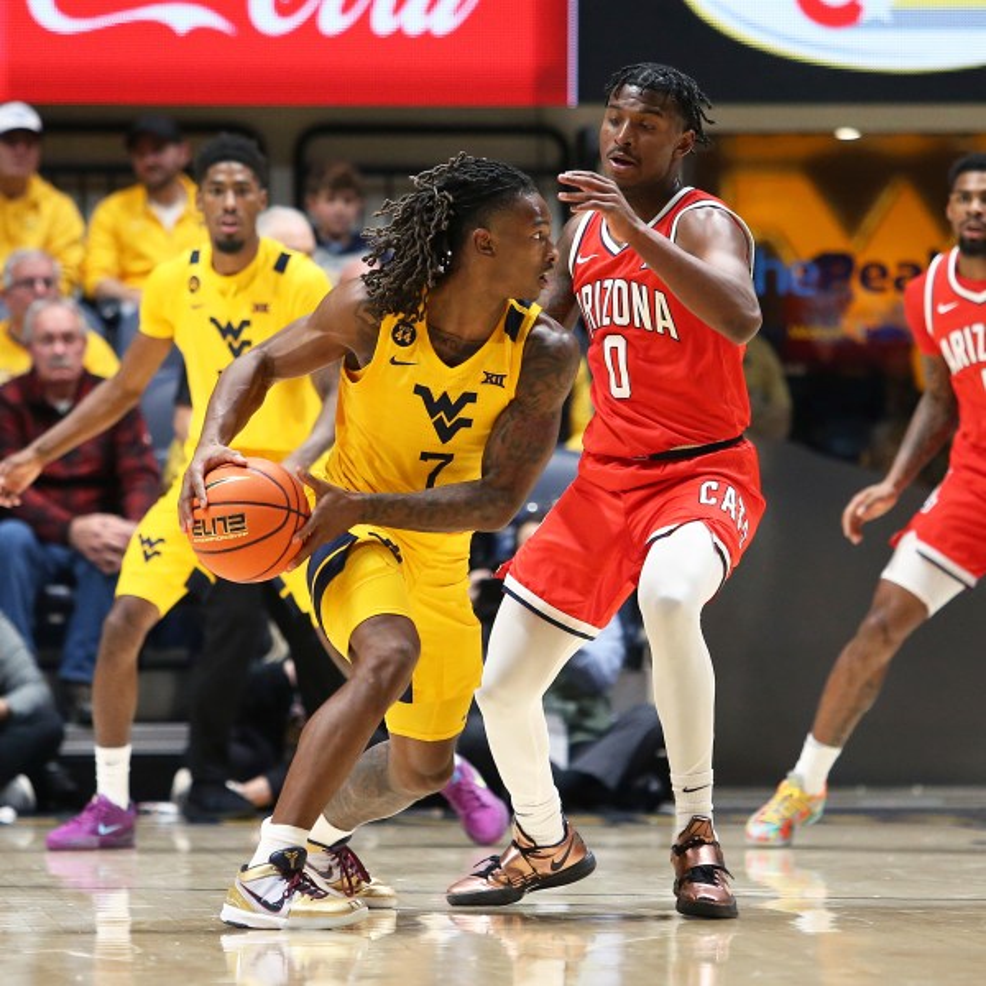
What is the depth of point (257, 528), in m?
9.000
